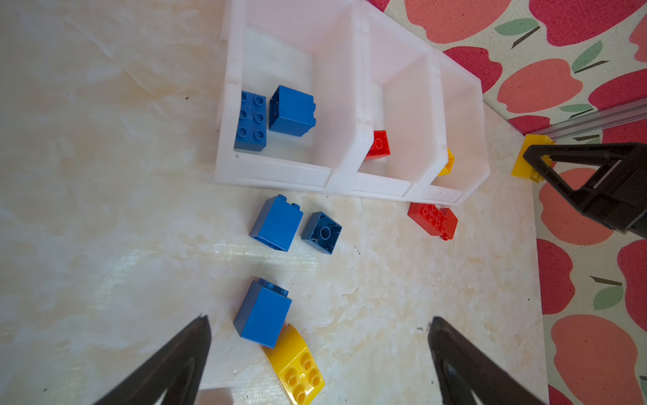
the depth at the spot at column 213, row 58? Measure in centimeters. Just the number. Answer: 22.3
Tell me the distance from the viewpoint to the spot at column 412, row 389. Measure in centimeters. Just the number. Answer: 30.2
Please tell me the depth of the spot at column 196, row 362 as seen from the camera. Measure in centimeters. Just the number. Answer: 8.6
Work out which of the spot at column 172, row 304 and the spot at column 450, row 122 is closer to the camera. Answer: spot at column 172, row 304
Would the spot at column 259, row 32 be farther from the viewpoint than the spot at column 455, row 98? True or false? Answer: False.
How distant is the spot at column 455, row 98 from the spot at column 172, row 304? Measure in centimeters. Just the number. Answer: 44.1
